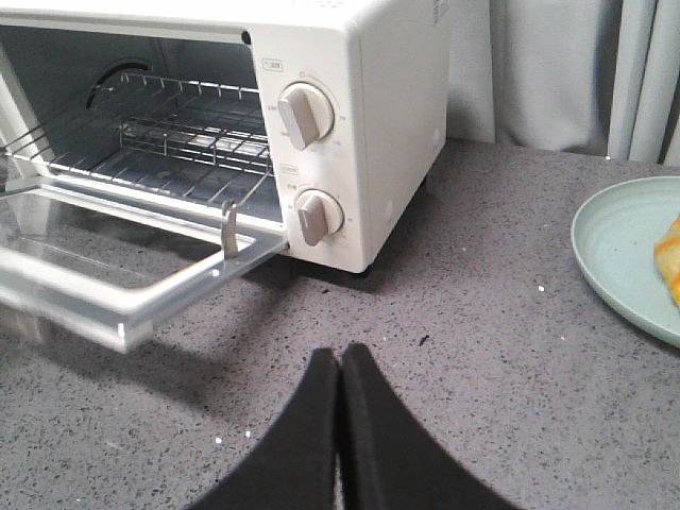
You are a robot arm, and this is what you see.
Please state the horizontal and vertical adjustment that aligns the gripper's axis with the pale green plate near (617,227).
The gripper should go 23.1 centimetres to the right and 7.0 centimetres down.

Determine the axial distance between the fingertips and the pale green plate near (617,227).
I'd say 31.0 centimetres.

